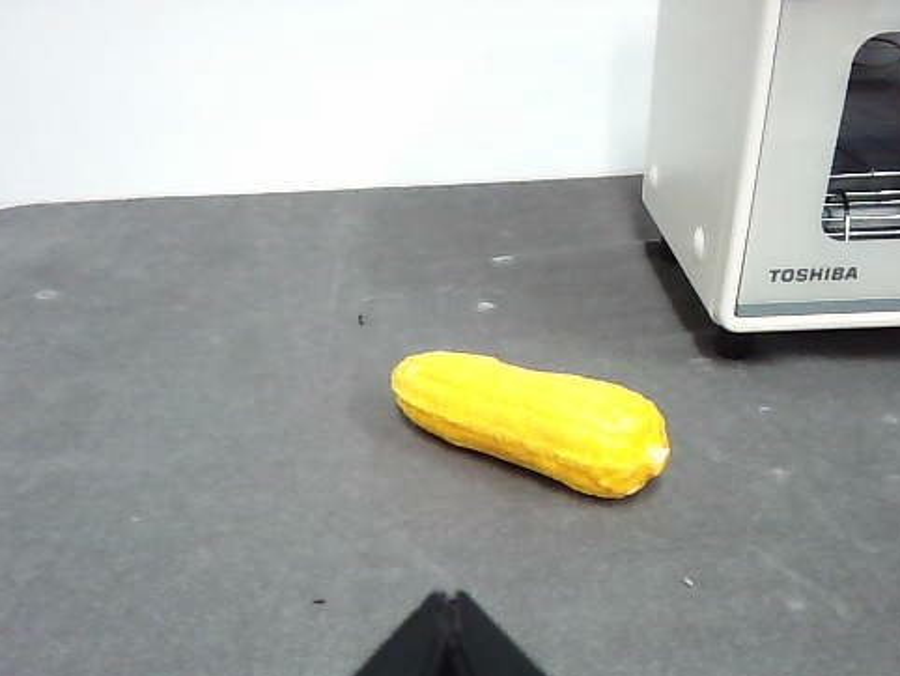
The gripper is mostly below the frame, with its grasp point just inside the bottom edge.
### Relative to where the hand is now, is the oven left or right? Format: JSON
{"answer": "right"}

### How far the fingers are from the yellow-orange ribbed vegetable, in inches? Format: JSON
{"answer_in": 8.9}

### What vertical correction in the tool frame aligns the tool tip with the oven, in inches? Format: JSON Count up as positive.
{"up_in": 2.3}

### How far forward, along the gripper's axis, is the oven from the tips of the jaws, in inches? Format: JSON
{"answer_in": 11.4}

